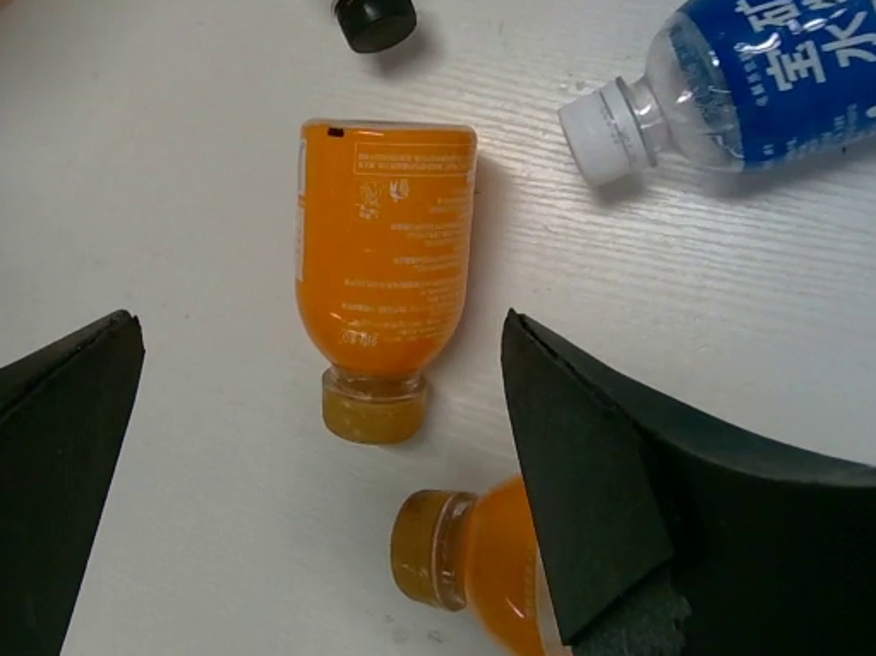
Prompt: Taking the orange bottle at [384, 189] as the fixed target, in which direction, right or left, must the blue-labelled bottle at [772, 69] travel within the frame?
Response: left

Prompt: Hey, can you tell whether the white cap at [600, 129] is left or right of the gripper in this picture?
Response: right

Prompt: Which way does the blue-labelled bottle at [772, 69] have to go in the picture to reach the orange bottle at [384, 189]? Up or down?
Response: down

